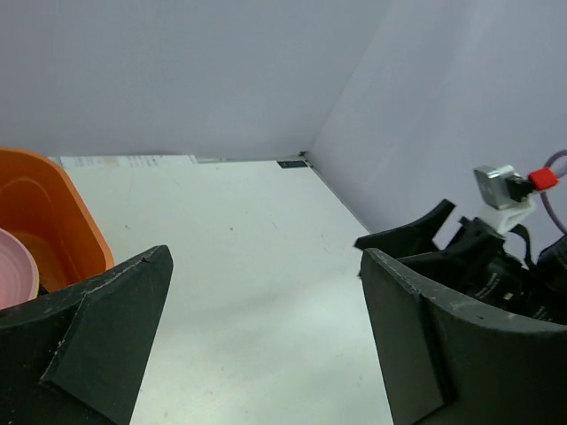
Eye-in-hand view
[INFO] the surface at (313, 132) distance to camera: 108.9 cm.
[INFO] the surface at (298, 243) distance to camera: 79.3 cm.
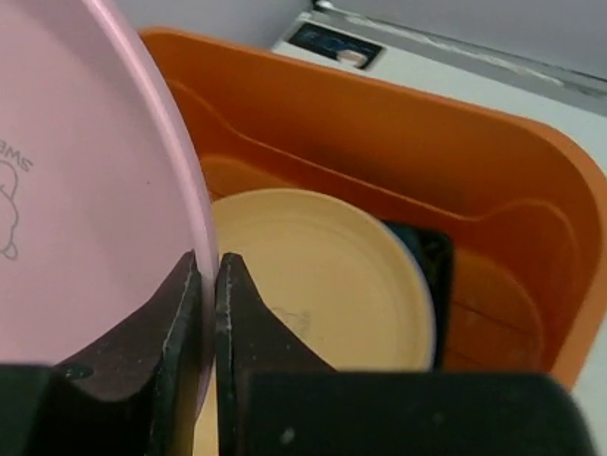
[INFO] the surface at (354, 184) distance to camera: 43.0 cm.
[INFO] the surface at (553, 259) distance to camera: 33.3 cm.
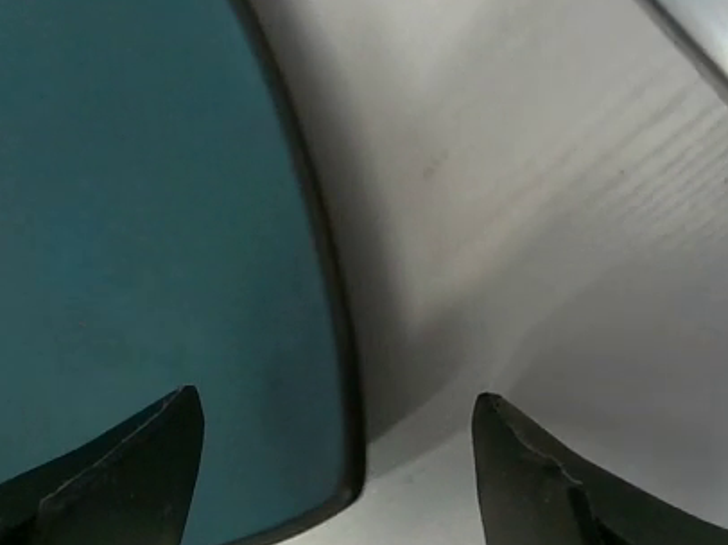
[INFO] the surface at (427, 69) distance to camera: 15.2 cm.
[INFO] the surface at (221, 242) distance to camera: 16.8 cm.
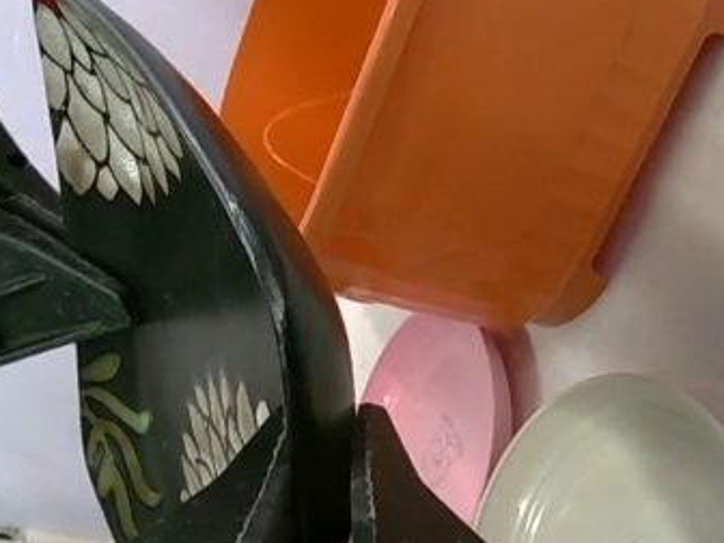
[INFO] the surface at (688, 477) distance to camera: 34.4 cm.
[INFO] the surface at (29, 251) distance to camera: 28.5 cm.
